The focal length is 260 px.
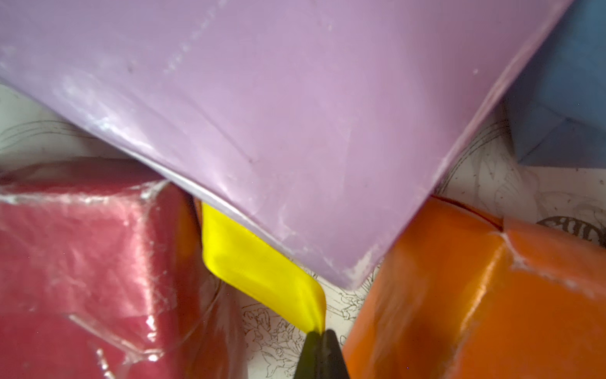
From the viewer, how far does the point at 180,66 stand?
71mm

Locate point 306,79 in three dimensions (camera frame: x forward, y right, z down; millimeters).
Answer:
(72, 1, -28)

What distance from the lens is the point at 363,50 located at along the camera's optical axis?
7.0 cm

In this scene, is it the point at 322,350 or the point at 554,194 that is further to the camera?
the point at 554,194

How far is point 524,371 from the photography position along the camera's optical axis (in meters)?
0.084

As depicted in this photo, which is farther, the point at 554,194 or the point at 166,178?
the point at 554,194

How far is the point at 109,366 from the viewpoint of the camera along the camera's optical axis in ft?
0.291

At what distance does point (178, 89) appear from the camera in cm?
7.2

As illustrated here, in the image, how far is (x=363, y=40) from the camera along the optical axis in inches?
2.75

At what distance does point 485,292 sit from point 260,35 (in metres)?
0.101

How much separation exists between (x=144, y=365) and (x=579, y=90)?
0.186 metres

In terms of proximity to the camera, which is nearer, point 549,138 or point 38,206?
point 38,206

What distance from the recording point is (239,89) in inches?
2.84

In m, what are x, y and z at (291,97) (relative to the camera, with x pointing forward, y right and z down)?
(0.072, -0.003, -0.023)

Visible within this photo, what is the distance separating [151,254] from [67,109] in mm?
42

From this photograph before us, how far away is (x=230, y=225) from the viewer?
3.56 inches

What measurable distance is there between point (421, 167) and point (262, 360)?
16.4cm

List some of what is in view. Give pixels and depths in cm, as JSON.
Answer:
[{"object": "orange box", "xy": [518, 333], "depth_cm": 8.2}, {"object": "flat yellow ribbon", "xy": [261, 267], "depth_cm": 9.6}, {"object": "lilac box", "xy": [276, 92], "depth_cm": 7.2}, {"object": "dark red box", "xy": [56, 293], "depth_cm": 8.5}]
